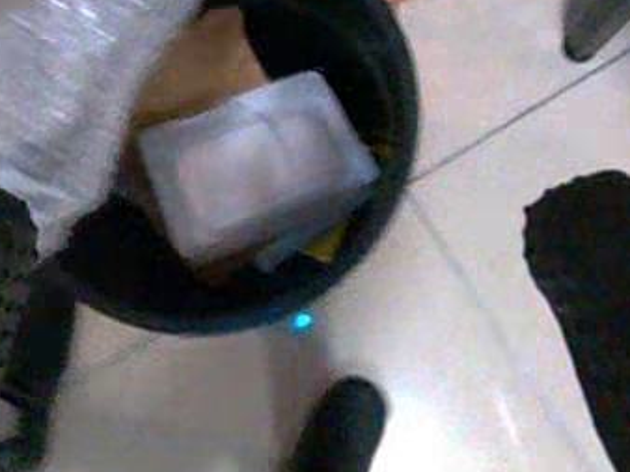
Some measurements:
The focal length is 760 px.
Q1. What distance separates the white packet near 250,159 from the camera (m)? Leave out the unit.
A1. 0.509

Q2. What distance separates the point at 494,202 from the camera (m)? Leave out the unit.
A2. 0.635

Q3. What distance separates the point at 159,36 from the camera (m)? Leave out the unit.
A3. 0.235

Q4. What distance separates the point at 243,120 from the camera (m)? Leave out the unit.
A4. 0.524

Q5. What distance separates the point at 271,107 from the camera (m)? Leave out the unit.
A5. 0.529

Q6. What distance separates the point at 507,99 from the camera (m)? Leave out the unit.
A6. 0.640

